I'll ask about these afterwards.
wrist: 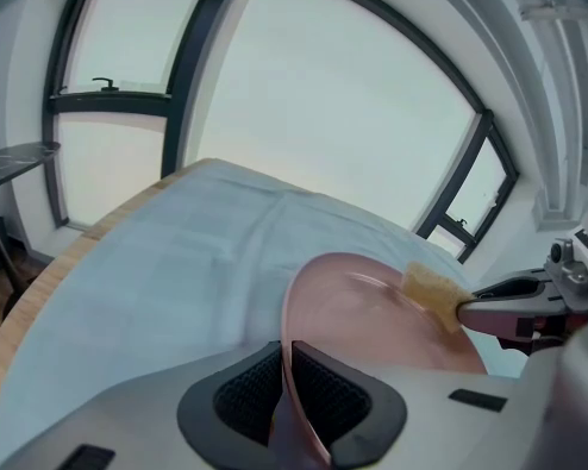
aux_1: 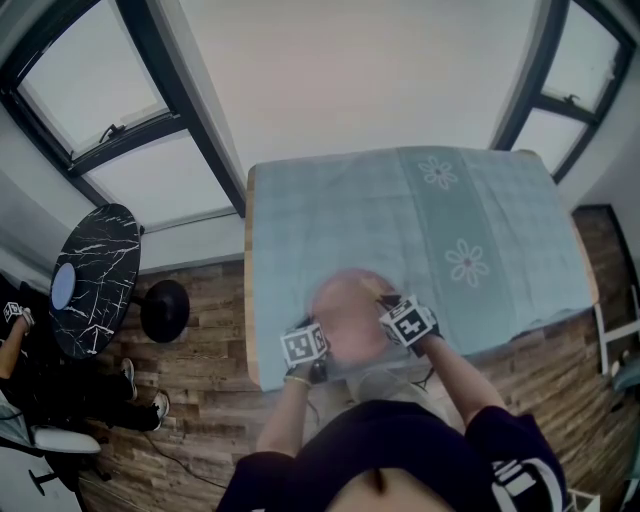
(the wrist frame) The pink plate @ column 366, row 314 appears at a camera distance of 167 millimeters.
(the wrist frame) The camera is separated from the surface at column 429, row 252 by 578 millimeters.
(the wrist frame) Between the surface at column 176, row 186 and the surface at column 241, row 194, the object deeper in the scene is the surface at column 241, row 194.
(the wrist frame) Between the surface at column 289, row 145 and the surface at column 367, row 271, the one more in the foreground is the surface at column 367, row 271.
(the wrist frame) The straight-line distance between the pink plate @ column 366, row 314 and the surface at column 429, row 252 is 592 millimeters.
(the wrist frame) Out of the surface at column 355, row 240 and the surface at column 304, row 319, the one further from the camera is the surface at column 355, row 240.
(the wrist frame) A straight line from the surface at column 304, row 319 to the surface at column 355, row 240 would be 264 millimeters long.
